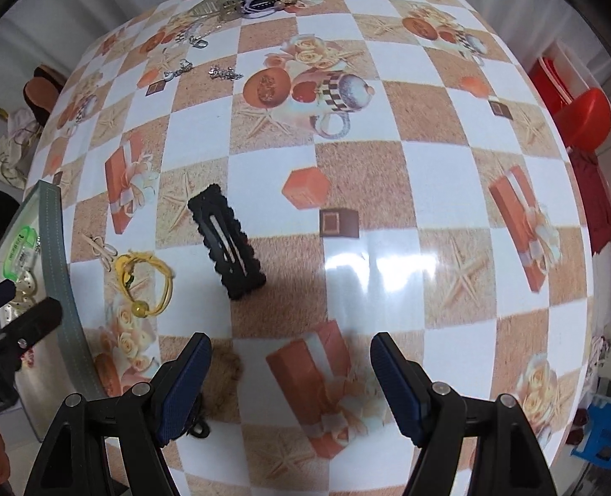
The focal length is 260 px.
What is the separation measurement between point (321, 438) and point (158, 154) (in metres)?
0.260

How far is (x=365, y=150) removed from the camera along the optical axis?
171 mm

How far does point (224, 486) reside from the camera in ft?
0.450

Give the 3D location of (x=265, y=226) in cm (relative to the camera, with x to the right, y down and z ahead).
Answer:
(-2.6, -1.4, 16.8)

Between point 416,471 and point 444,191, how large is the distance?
0.169m

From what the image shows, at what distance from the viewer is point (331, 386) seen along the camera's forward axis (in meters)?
0.148

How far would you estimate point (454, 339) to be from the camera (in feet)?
0.476

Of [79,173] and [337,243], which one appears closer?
[337,243]

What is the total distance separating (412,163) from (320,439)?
20.4 cm

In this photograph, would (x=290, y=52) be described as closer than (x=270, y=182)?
No

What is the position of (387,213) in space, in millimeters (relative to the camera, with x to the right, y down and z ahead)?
(54, -23, 163)

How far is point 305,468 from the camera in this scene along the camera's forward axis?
138mm

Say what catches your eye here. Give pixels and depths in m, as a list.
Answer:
- checkered printed oilcloth (380, 185): 0.166 m

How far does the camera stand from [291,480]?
0.136 meters

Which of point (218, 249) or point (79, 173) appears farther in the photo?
point (79, 173)

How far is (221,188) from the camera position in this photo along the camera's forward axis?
17.6 centimetres

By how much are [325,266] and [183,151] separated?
0.482ft

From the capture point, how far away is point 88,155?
203 mm
